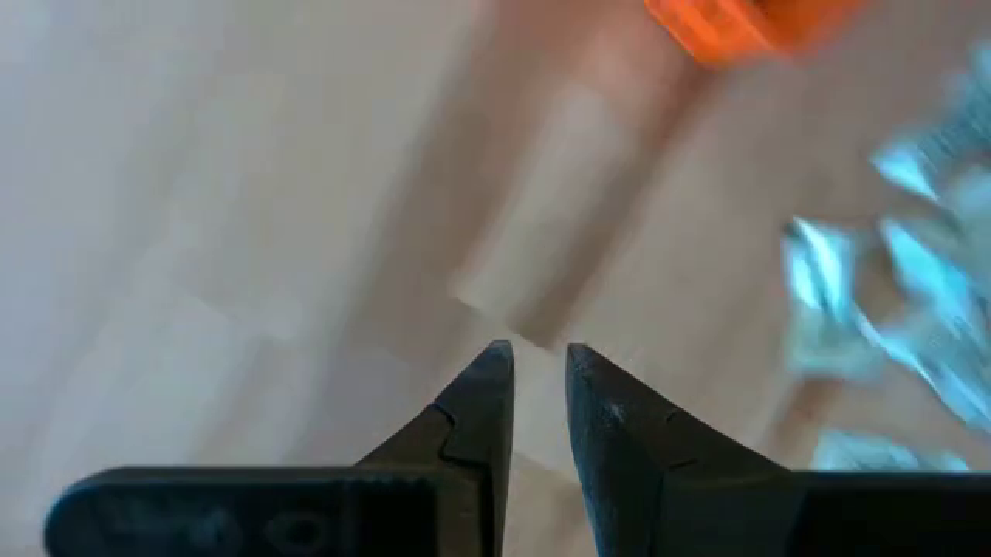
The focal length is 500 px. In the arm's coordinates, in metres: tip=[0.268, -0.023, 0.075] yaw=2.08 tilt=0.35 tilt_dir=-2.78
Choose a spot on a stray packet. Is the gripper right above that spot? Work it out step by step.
Stray packet: pixel (847, 451)
Spot straight below the gripper: (516, 332)
Offset right in the image ≈ 0.132 m
Offset up in the image ≈ -0.049 m
Image right, in the arm's axes = (cos(yaw), sin(yaw)) = (cos(2.08), sin(2.08)) = (-0.487, 0.873)
Image up, in the arm's axes = (-sin(yaw), cos(yaw)) = (-0.873, -0.487)
Move = offset right × image right + offset up × image up = 0.132 × (-0.487, 0.873) + (-0.049) × (-0.873, -0.487) = (-0.022, 0.139) m
Target = tip + move = (0.268, -0.023) + (-0.022, 0.139) = (0.246, 0.116) m
Distance to move = √((-0.022)² + 0.139²) = 0.141 m
Lined up (within 0.02 m)? 0.141 ≥ 0.02, so no
